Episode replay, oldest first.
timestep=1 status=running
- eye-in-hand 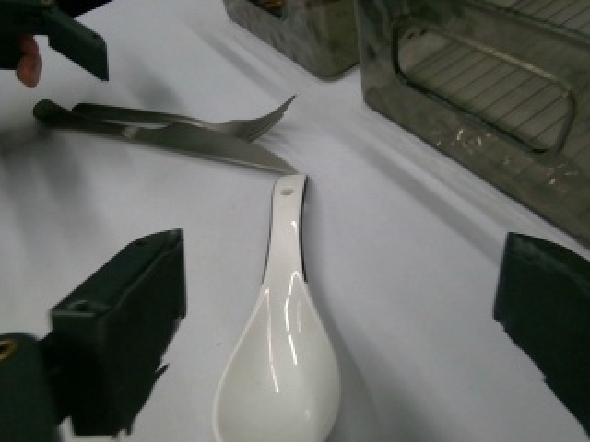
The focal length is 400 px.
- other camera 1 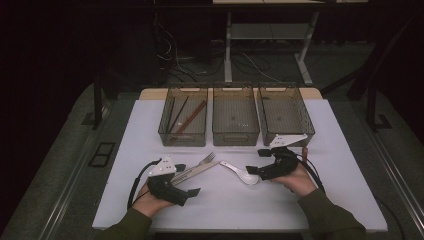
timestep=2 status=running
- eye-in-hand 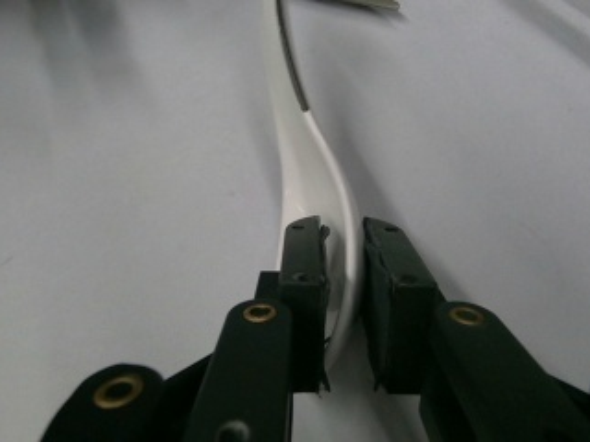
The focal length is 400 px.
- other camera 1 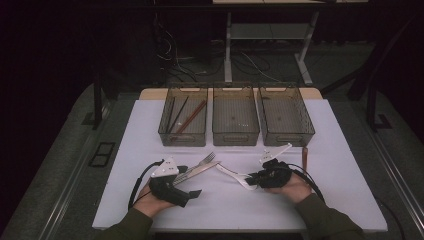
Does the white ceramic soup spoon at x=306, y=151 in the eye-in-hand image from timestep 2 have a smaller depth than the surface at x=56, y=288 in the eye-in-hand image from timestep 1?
Yes.
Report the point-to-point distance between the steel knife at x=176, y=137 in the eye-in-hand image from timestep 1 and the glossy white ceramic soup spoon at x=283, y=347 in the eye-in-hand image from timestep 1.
15.2 cm.
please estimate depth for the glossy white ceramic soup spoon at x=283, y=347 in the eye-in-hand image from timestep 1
15.2 cm.
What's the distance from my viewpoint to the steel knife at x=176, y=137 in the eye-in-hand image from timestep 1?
24.6 cm.
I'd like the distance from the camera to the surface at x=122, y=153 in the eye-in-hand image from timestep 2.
16.0 cm.
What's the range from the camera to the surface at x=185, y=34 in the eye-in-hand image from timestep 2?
18.5 cm.
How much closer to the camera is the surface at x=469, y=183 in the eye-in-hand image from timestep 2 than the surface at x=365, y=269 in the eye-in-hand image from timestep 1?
5.0 cm.
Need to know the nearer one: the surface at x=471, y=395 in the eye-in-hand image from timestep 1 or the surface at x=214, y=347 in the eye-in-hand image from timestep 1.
The surface at x=471, y=395 in the eye-in-hand image from timestep 1.
